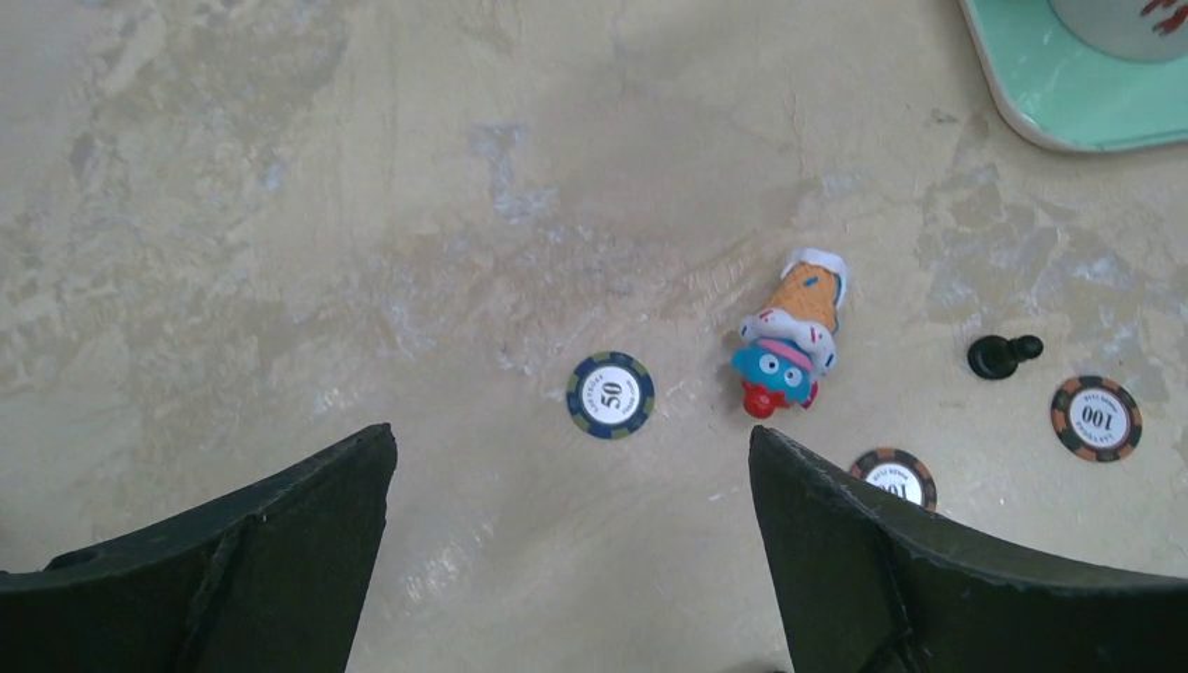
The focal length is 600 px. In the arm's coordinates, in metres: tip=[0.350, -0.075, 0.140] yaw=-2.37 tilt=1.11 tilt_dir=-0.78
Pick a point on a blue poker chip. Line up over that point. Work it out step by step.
Blue poker chip: pixel (608, 391)
Going straight down, the gripper lands at: (591, 469)
Error right in the picture ≈ 0.007 m
Error up in the picture ≈ 0.035 m
Picture right, in the arm's axes = (cos(yaw), sin(yaw)) = (cos(-2.37), sin(-2.37)) = (-0.717, -0.697)
Picture up, in the arm's axes = (-sin(yaw), cos(yaw)) = (0.697, -0.717)
Move = error right × picture right + error up × picture up = 0.007 × (-0.717, -0.697) + 0.035 × (0.697, -0.717) = (0.019, -0.030) m
Target = tip + move = (0.350, -0.075) + (0.019, -0.030) = (0.369, -0.105) m
Length of the move = √(0.019² + (-0.030)²) = 0.036 m
Already lined up (within 0.02 m)? 0.036 ≥ 0.02, so no
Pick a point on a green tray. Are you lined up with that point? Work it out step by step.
Green tray: pixel (1086, 101)
Going straight down, the gripper lands at: (591, 469)
Error right in the picture ≈ 0.254 m
Error up in the picture ≈ 0.185 m
Picture right, in the arm's axes = (cos(yaw), sin(yaw)) = (cos(-2.37), sin(-2.37)) = (-0.717, -0.697)
Picture up, in the arm's axes = (-sin(yaw), cos(yaw)) = (0.697, -0.717)
Move = error right × picture right + error up × picture up = 0.254 × (-0.717, -0.697) + 0.185 × (0.697, -0.717) = (-0.053, -0.310) m
Target = tip + move = (0.350, -0.075) + (-0.053, -0.310) = (0.297, -0.385) m
Length of the move = √((-0.053)² + (-0.310)²) = 0.314 m
Lined up (within 0.02 m)? 0.314 ≥ 0.02, so no
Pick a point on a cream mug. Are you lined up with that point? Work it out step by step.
Cream mug: pixel (1136, 28)
Going straight down, the gripper lands at: (591, 469)
Error right in the picture ≈ 0.278 m
Error up in the picture ≈ 0.220 m
Picture right, in the arm's axes = (cos(yaw), sin(yaw)) = (cos(-2.37), sin(-2.37)) = (-0.717, -0.697)
Picture up, in the arm's axes = (-sin(yaw), cos(yaw)) = (0.697, -0.717)
Move = error right × picture right + error up × picture up = 0.278 × (-0.717, -0.697) + 0.220 × (0.697, -0.717) = (-0.046, -0.352) m
Target = tip + move = (0.350, -0.075) + (-0.046, -0.352) = (0.304, -0.427) m
Length of the move = √((-0.046)² + (-0.352)²) = 0.355 m
Lined up (within 0.02 m)? 0.355 ≥ 0.02, so no
